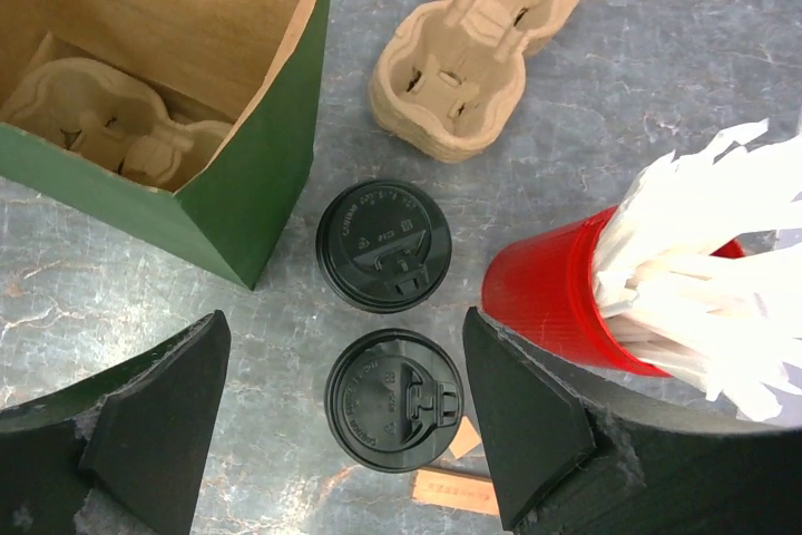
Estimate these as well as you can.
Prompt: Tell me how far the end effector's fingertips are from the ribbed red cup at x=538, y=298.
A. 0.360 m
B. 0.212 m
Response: B.

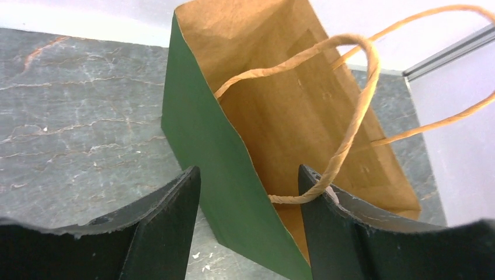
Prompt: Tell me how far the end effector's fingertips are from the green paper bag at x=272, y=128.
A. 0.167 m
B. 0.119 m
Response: A.

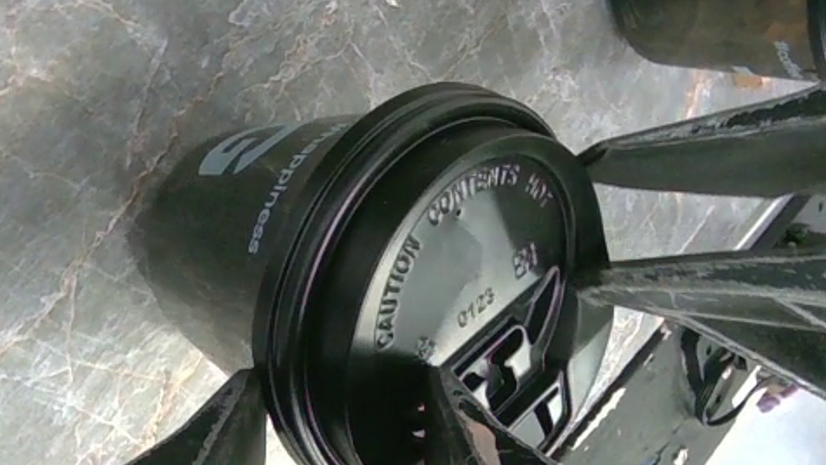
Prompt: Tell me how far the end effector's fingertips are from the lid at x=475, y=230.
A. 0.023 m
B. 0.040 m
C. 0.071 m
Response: B.

